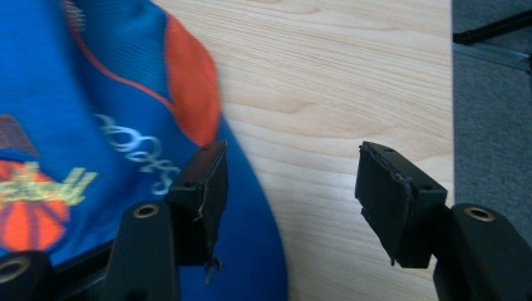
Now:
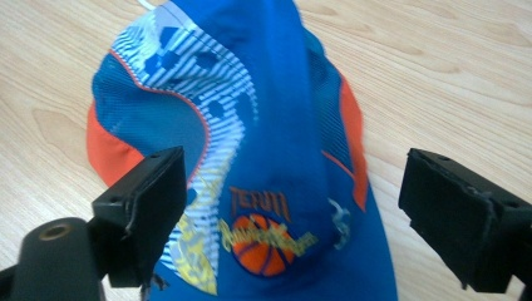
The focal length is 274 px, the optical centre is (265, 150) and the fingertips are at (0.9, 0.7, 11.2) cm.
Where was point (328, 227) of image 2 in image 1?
[105, 154]
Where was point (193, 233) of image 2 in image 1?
out of view
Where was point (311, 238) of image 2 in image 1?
[86, 175]
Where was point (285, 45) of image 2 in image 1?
out of view
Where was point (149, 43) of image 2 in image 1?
out of view
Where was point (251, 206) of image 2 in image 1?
out of view
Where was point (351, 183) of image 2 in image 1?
[166, 111]
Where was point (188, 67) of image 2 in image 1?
out of view
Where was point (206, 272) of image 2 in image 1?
out of view
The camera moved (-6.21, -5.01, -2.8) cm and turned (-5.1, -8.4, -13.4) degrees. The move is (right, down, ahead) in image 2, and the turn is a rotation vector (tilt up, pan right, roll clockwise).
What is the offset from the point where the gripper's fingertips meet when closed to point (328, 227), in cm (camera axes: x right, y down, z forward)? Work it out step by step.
Match in image 1: (105, 154)
Lens distortion: small
Without the rotation = (105, 154) rotated by (5.1, 8.4, 13.4) degrees = (159, 100)
Shift in x = 159 − 328 = -169 px
Pixels from centre = 159 − 265 = -106 px
Depth = (focal length × move right − pixels from centre × move ahead) ÷ shift = (274 × (-6.21) − (-106) × (-2.8)) ÷ (-169) = (-1701.54 − 296.8) ÷ (-169) = -1998.34 ÷ (-169) = 11.8 cm
Right of the camera = (x − centre x) × depth ÷ focal length = (328 − 265) × 11.8 ÷ 274 = 2.7 cm
Down from the camera = (y − centre y) × depth ÷ focal length = (227 − 150) × 11.8 ÷ 274 = 3.3 cm
Offset = (right, down, depth) − fingertips = (2.7, 3.3, 11.8) − (0.9, 0.7, 11.2) = (1.8, 2.6, 0.6) cm
Between the fingers? no
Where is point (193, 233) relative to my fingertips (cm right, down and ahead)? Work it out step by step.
Match in image 1: out of view, so can't triangulate
Estimated depth ≈ 14.5 cm
Right of the camera = (x − centre x) × depth ÷ focal length = (193 − 265) × 14.5 ÷ 274 = -3.8 cm
Down from the camera = (y − centre y) × depth ÷ focal length = (233 − 150) × 14.5 ÷ 274 = 4.4 cm
Offset = (right, down, depth) − fingertips = (-3.8, 4.4, 14.5) − (0.9, 0.7, 11.2) = (-4.7, 3.7, 3.3) cm
Between the fingers? no
